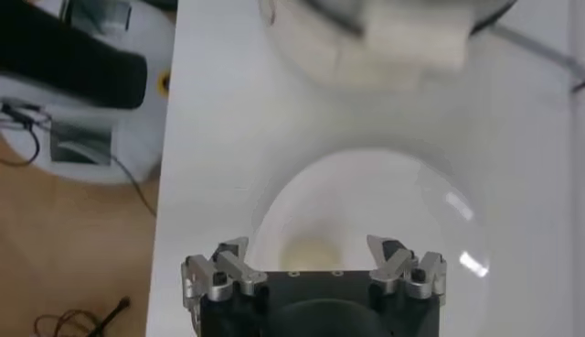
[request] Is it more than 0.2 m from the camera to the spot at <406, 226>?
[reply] Yes
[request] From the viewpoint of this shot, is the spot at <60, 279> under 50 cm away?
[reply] No
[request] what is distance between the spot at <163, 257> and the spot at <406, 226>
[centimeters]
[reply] It's about 31.9 cm.
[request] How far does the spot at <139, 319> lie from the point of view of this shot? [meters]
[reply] Close to 1.044 m.
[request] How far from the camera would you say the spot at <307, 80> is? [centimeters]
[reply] 41.5 cm, roughly.
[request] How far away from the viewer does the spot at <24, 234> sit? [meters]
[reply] Maybe 1.030 m.
